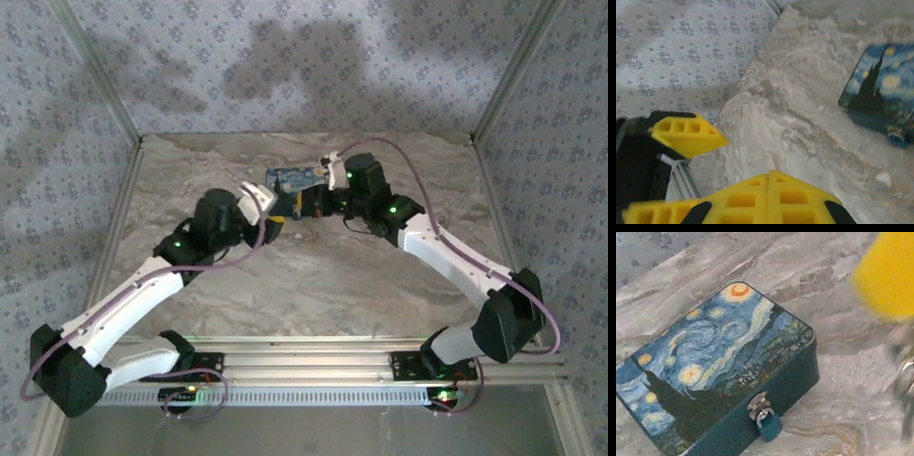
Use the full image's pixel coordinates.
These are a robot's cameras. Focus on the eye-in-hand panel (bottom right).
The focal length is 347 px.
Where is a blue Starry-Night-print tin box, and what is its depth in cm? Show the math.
Position in the image: (710, 374)
Edges: (648, 437), (802, 321)
Apparent size = √((802 - 648)² + (437 - 321)²) = 193 px
Physical size ≈ 17.4 cm
Depth = focal length · physical size / apparent size = 347 · 17.4 / 193 = 31.3 cm
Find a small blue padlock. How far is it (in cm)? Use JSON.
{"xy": [768, 425], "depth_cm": 33.7}
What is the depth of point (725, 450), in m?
0.322
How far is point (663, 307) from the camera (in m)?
0.487
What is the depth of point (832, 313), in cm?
44.4
